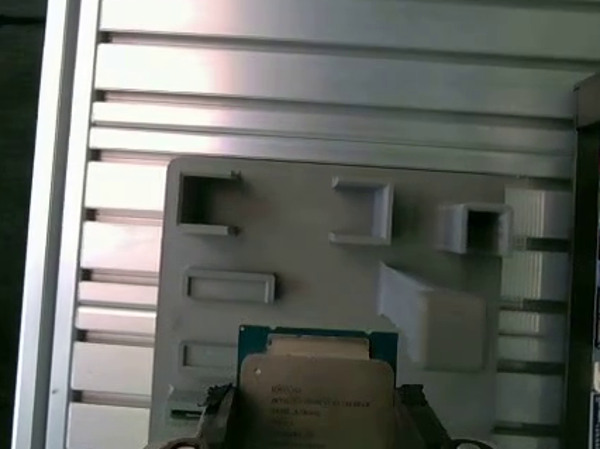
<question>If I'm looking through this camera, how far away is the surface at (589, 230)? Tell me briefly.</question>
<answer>Maybe 0.349 m.</answer>
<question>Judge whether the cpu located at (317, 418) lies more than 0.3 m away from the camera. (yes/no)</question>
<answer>no</answer>
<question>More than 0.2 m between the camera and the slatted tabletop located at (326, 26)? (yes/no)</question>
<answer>yes</answer>
